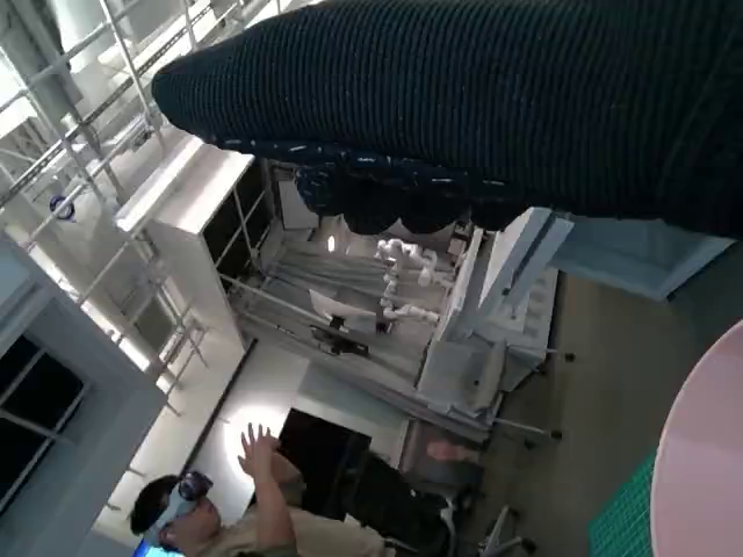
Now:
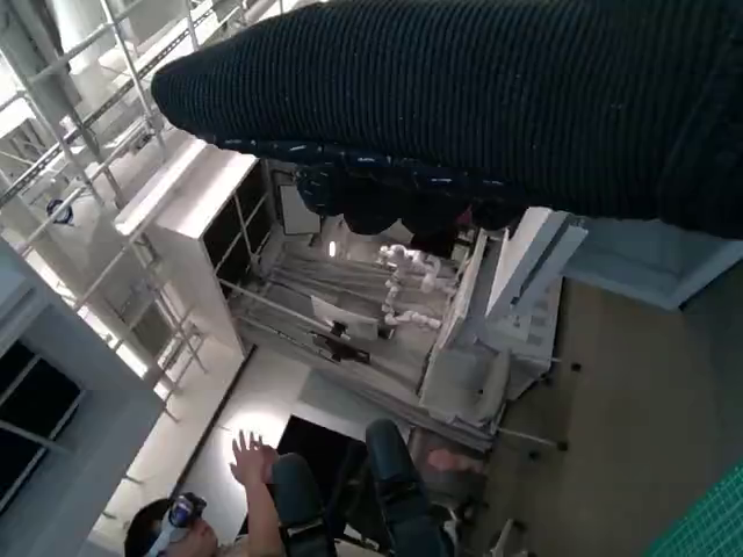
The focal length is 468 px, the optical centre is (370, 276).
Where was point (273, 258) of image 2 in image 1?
[272, 253]
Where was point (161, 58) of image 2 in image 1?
[160, 56]
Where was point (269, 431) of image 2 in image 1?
[271, 423]
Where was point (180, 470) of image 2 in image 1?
[182, 462]
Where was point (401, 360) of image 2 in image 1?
[399, 353]
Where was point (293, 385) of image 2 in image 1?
[293, 378]
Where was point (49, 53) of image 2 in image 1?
[50, 53]
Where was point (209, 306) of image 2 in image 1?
[210, 301]
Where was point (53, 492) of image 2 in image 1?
[59, 483]
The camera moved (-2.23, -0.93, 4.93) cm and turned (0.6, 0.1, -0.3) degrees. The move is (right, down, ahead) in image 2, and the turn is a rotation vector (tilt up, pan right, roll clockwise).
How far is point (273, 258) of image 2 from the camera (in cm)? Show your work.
Match in image 1: (272, 253)
Lens distortion: small
Without the rotation = (272, 253) rotated by (-0.6, -0.1, 0.3) degrees = (271, 257)
Disparity in x = 271 - 273 = -2 px, too small to triangulate
Depth by eye ~ 497.6 cm
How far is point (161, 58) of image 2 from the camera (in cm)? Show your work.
Match in image 1: (160, 56)
Lens distortion: small
Without the rotation = (160, 56) rotated by (-0.6, -0.1, 0.3) degrees = (161, 61)
Disparity in y = 61 - 58 = 3 px, too small to triangulate
Depth by eye ~ 281.9 cm
